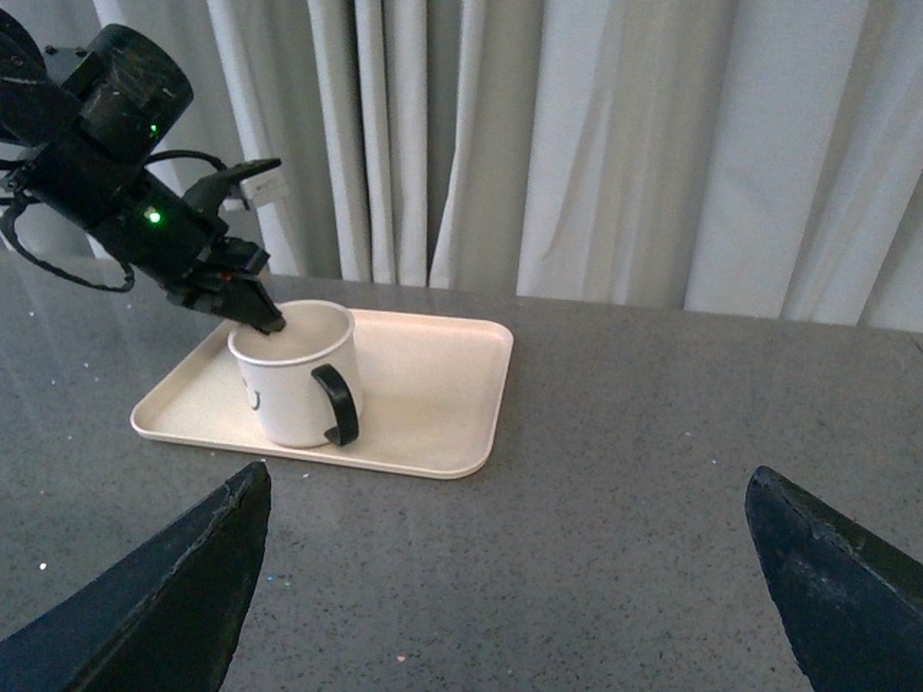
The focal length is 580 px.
left or right of the jaws: the mug
Answer in a sentence. -> I'm going with left.
What forward distance along the tool axis separates the fingertips from the mug in mm? A rough figure will do. Tell me briefly. -> Looks like 271 millimeters.
